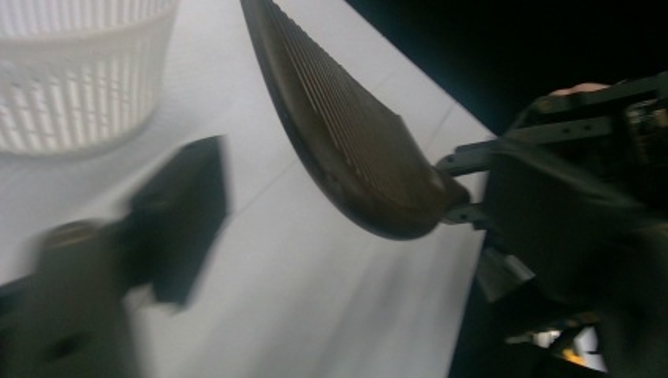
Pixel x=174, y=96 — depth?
Approximately 266 millimeters.
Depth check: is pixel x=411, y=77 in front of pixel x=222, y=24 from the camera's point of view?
No.
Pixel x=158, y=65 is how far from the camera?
Approximately 207 millimeters.
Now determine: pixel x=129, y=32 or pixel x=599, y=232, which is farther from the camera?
Pixel x=129, y=32.
